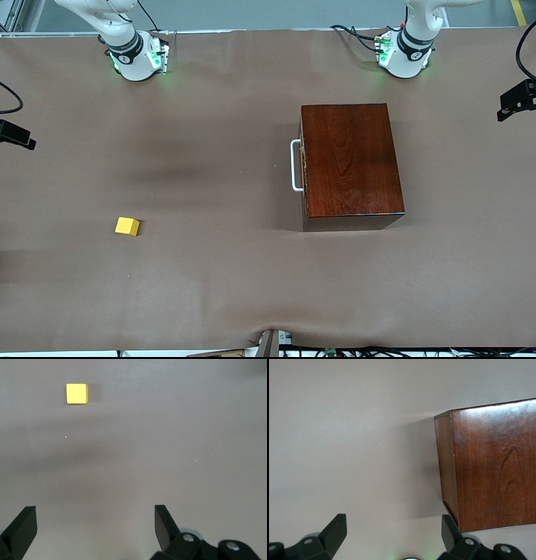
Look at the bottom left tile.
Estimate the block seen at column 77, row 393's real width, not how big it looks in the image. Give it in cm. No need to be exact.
6 centimeters.
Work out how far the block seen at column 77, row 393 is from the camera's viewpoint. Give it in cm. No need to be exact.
51 centimeters.
